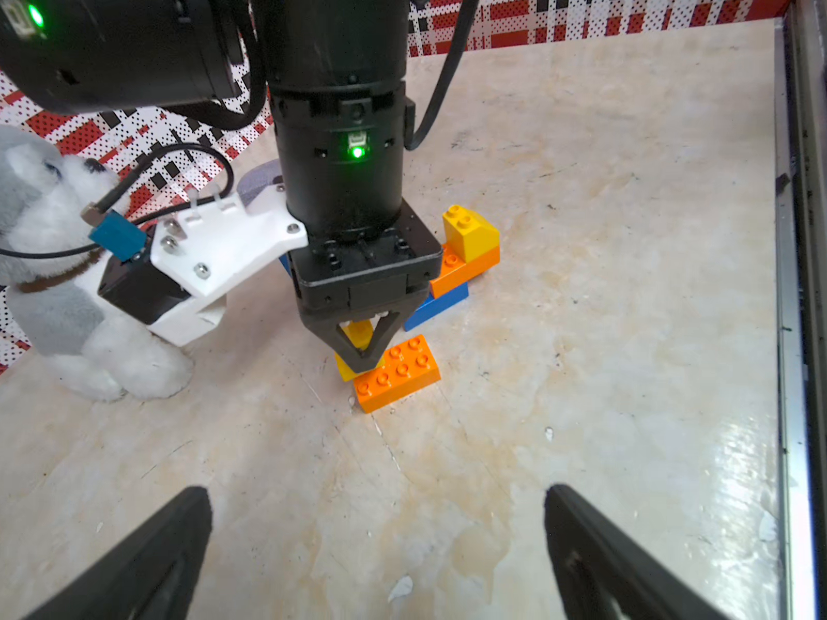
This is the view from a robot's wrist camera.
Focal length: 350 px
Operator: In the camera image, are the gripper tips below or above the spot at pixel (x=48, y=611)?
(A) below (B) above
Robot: B
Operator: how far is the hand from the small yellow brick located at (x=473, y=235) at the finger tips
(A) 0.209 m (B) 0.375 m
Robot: A
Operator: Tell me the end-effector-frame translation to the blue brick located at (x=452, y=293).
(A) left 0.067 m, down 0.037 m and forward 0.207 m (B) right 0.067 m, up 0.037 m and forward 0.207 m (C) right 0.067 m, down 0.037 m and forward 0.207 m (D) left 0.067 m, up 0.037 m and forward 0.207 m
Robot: C
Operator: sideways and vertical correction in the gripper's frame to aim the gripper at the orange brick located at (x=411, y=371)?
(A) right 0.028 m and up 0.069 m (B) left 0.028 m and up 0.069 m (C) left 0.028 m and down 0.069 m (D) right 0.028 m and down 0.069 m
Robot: D
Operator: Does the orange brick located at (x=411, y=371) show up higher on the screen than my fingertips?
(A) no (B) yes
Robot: B
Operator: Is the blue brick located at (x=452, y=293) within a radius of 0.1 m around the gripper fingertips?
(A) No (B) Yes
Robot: A
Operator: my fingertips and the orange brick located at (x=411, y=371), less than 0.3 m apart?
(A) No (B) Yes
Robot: B
